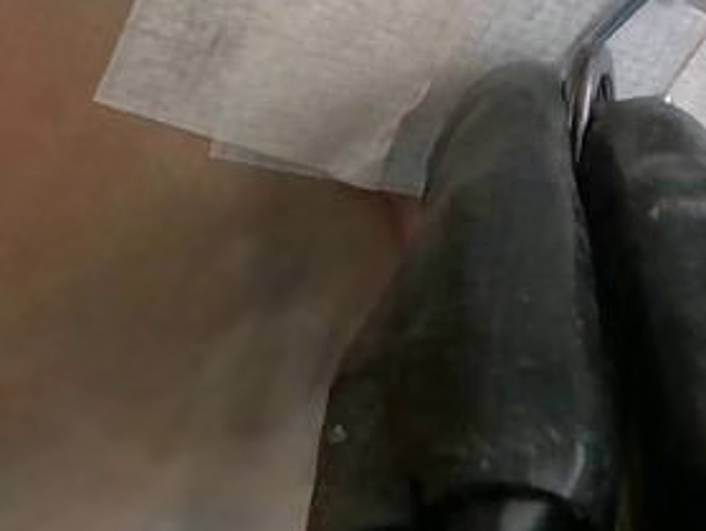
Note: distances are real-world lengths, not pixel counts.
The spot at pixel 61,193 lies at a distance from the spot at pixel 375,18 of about 3 cm.
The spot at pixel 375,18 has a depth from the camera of 10 cm.
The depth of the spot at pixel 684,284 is 7 cm.
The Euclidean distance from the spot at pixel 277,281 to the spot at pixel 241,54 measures 3 cm.
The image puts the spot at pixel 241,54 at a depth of 10 cm.
